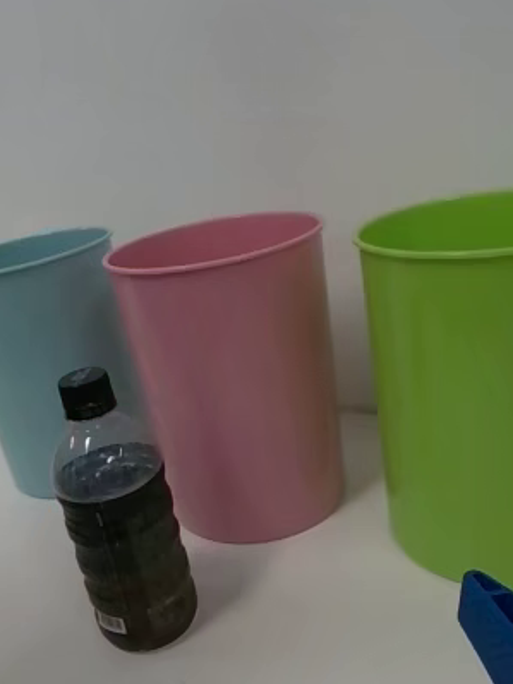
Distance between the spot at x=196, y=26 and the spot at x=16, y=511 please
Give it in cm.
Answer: 47.3 cm
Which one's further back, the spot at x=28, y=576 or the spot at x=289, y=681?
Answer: the spot at x=28, y=576
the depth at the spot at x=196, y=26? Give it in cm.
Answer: 63.2 cm
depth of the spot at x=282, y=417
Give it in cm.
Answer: 47.9 cm
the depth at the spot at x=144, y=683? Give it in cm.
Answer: 39.1 cm
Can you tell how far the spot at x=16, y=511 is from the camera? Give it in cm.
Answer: 60.3 cm
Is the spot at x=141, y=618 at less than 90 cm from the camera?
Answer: yes
